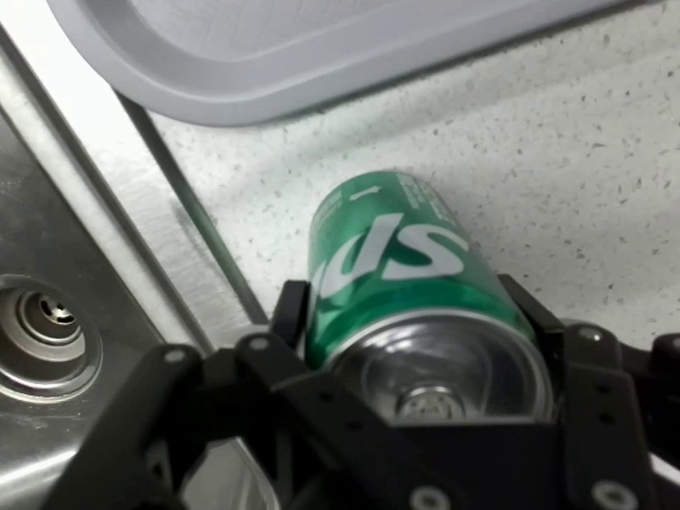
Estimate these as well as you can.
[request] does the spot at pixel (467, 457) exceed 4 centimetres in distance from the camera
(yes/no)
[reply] Yes.
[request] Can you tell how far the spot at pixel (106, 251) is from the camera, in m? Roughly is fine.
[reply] 0.22
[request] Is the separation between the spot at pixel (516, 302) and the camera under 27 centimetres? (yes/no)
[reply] Yes.
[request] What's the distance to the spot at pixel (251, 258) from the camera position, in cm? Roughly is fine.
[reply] 22
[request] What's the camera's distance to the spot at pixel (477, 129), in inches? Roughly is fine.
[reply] 8
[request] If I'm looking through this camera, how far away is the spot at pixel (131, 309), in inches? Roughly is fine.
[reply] 15
